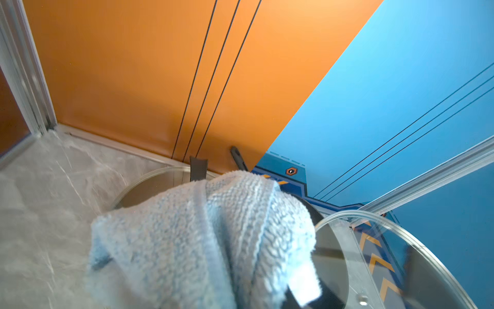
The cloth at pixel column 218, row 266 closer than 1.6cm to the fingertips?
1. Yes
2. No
2
